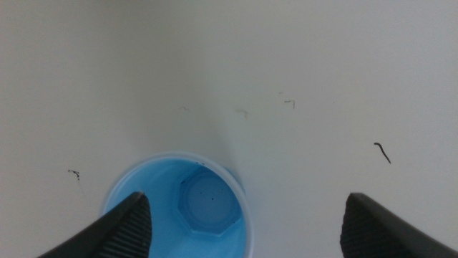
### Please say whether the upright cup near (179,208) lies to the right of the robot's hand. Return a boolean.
False

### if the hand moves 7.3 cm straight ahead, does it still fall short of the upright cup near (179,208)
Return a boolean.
True

